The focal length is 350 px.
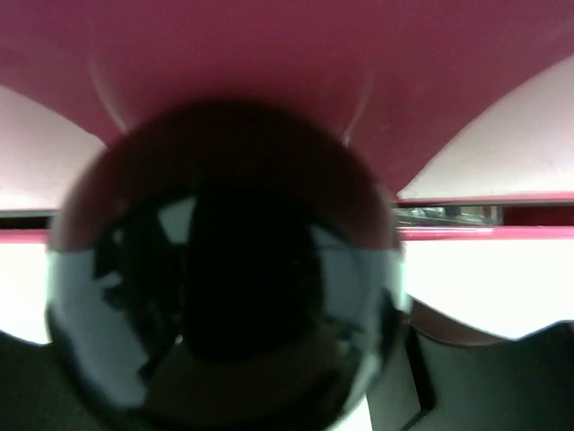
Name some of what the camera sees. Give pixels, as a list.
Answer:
- shiny black ball (224,269)

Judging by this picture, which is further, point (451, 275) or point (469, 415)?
point (451, 275)

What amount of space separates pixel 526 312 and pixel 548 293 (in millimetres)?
16

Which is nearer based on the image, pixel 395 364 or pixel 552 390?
pixel 552 390

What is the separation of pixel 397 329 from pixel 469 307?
0.109 metres

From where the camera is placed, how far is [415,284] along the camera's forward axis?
0.173 metres

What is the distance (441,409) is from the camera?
0.199 ft

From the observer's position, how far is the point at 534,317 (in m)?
0.173

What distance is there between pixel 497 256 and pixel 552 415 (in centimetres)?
16.0

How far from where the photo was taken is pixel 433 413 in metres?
0.064

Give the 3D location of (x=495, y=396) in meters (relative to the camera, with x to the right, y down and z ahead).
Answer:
(0.028, 0.025, 0.049)

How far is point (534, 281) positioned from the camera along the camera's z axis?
0.177 metres

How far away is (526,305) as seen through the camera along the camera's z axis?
174 mm

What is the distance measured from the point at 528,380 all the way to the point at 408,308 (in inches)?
2.04

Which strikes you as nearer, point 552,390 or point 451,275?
point 552,390

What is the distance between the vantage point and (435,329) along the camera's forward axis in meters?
0.078

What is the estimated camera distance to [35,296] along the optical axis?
171mm

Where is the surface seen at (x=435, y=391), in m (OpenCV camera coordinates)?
(0.025, 0.030, 0.061)
